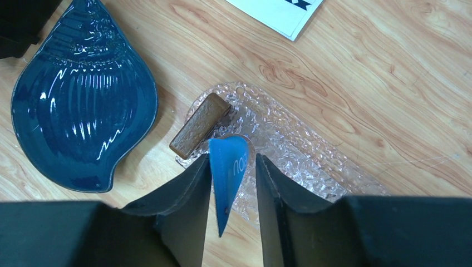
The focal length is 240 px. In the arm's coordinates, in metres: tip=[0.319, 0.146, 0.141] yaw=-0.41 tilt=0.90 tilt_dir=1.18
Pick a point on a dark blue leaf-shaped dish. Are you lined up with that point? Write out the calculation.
Dark blue leaf-shaped dish: at (84, 98)
Where the gripper would land if lowered vertically: (224, 161)
Gap right in the image ≈ -0.163 m
Gap up in the image ≈ 0.059 m
Image right, in the arm's axes = (cos(yaw), sin(yaw)) = (cos(-0.41), sin(-0.41)) = (0.917, -0.399)
Image up, in the arm's axes = (-sin(yaw), cos(yaw)) = (0.399, 0.917)
Move = gap right × image right + gap up × image up = -0.163 × (0.917, -0.399) + 0.059 × (0.399, 0.917) = (-0.126, 0.119) m
New position = tip + move = (0.319, 0.146) + (-0.126, 0.119) = (0.193, 0.265) m
Length of the move = √((-0.126)² + 0.119²) = 0.173 m
Lined up (within 0.02 m)? 0.173 ≥ 0.02, so no
